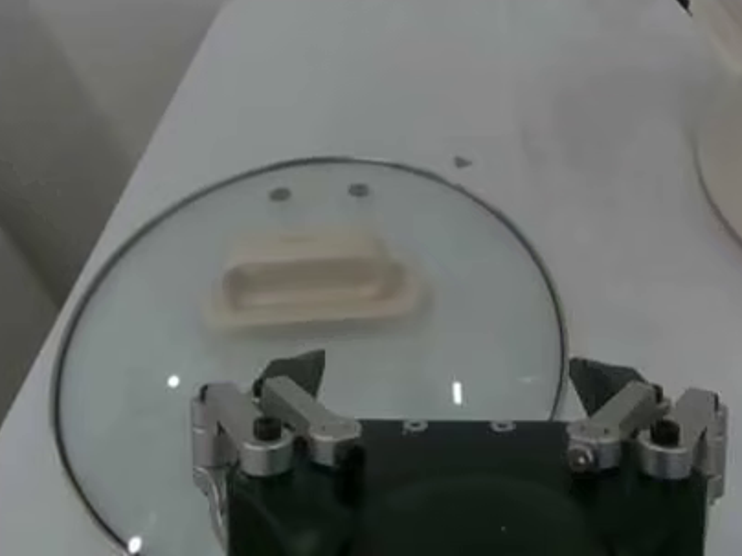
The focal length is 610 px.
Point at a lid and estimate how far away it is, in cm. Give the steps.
Position in the image: (333, 254)
Edges: (56, 431), (525, 243)
Apparent span = sqrt((525 - 56)**2 + (431 - 243)**2) = 505 px
Actual span ~ 28.4 cm
Distance from the camera = focal length * actual span / apparent span = 610 * 28.4 / 505 = 34.3 cm
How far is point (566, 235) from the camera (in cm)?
40.4
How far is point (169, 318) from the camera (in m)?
0.352
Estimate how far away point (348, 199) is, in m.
0.417
